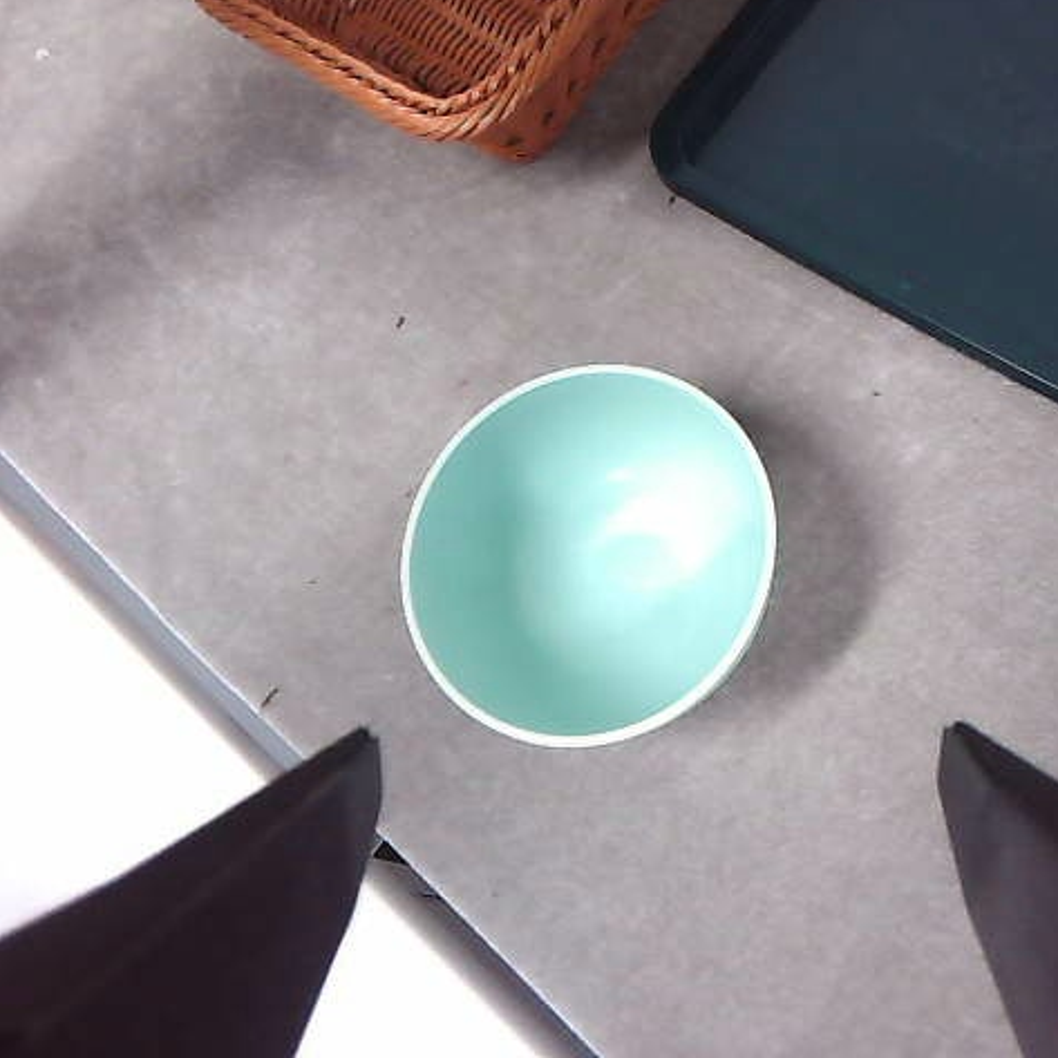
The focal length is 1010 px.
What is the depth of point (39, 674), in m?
0.407
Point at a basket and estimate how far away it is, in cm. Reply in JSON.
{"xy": [430, 52], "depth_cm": 45.1}
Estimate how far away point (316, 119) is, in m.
0.467
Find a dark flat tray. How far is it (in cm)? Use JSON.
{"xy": [1045, 197], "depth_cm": 35.6}
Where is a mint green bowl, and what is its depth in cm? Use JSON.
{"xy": [591, 555], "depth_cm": 35.9}
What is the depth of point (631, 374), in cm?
32.0
